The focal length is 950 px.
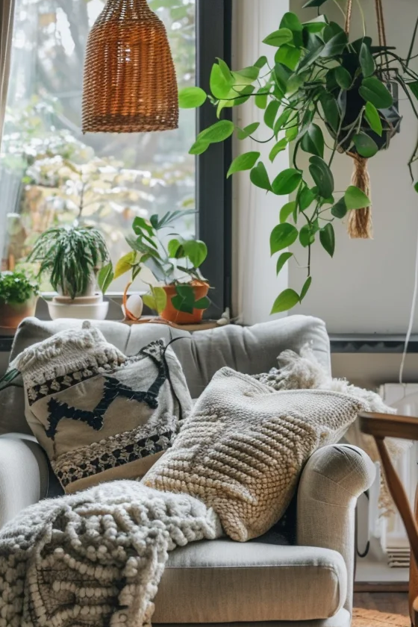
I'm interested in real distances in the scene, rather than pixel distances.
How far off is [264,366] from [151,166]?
1004mm

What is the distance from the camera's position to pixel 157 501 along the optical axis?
82.0 inches

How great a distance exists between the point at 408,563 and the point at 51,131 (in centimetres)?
188

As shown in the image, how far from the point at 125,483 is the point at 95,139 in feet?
4.97

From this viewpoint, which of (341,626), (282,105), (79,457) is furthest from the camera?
(282,105)

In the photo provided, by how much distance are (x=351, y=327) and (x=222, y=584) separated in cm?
140

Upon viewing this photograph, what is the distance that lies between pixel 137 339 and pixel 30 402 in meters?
0.38

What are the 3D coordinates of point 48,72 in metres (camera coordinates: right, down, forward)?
(-0.56, -0.84, 3.31)

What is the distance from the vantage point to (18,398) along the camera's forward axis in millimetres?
2681

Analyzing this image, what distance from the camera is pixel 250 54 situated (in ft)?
10.4

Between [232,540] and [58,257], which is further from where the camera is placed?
[58,257]

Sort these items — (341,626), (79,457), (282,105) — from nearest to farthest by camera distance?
(341,626), (79,457), (282,105)

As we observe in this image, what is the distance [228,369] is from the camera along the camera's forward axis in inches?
102

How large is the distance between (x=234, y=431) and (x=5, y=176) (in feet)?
4.90

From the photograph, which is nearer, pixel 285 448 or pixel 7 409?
pixel 285 448

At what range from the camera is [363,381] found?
3.15 metres

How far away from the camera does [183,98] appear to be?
9.53 ft

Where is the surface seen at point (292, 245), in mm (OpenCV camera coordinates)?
(274, -222, 3132)

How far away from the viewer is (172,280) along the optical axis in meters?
3.15

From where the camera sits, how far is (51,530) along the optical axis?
6.49 ft

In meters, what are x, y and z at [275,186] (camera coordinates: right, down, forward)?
(0.19, -0.37, 2.80)

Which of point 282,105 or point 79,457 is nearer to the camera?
point 79,457

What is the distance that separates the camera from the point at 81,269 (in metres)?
3.08
